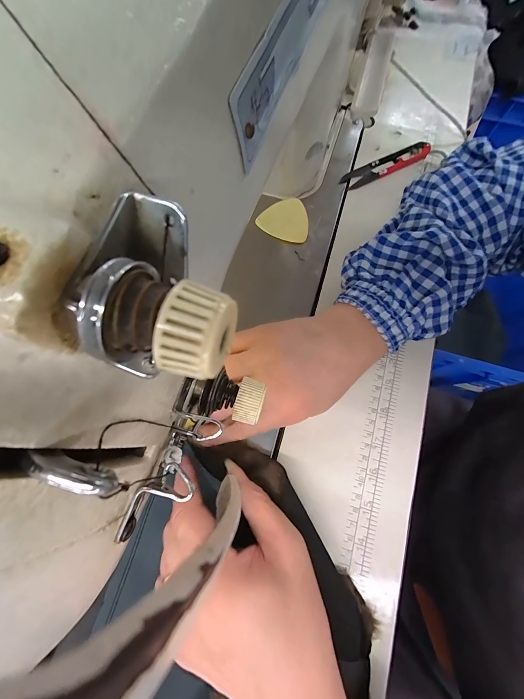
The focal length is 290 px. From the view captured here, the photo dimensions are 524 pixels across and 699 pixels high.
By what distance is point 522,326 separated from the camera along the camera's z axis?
89.2 cm

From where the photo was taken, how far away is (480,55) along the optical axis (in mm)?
415

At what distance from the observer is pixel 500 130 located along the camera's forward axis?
469 millimetres

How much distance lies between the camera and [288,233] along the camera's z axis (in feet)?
0.97

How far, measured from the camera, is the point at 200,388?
0.419 feet

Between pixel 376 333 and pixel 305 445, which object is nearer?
pixel 376 333

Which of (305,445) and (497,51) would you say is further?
(497,51)

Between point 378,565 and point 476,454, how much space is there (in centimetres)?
14.3

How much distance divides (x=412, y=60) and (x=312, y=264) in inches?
14.69

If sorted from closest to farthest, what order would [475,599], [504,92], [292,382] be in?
[292,382] < [475,599] < [504,92]

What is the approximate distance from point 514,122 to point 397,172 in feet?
1.11

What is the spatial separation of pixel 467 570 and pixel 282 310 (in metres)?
0.29

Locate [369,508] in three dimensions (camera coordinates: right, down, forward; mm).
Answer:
(86, 127, 229)

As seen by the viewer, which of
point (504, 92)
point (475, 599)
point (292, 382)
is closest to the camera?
point (292, 382)

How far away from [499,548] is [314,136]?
357mm

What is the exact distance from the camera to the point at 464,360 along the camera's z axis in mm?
627

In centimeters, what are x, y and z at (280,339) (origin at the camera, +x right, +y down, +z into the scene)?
(1.4, -0.8, 21.0)

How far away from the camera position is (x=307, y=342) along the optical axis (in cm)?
20.7

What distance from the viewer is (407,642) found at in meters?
0.31

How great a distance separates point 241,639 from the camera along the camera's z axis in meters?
0.14

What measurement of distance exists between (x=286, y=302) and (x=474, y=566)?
283mm

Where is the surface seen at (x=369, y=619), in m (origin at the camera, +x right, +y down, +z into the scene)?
(0.074, 0.187, 0.199)

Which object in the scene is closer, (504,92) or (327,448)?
(327,448)
